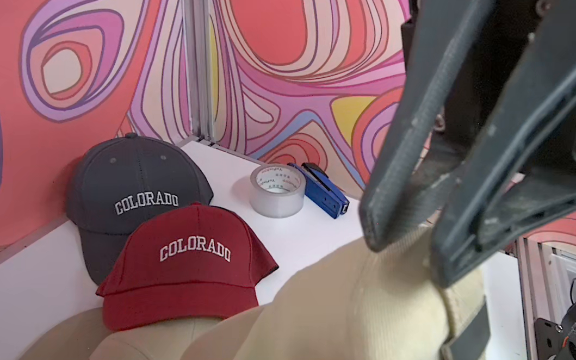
Q1. Let me know the depth of pixel (236, 129). Answer in m. A rough figure will do.
A1. around 0.89 meters

Q2. What's the spatial distance between pixel (573, 272) and the blue stapler at (319, 187)? Answer in m. A rough figure will do.
A2. around 0.51 meters

Q3. How far is the blue stapler at (319, 187) from me, looking through this camera? Answer in m. A rough figure will do.
A3. around 0.70 meters

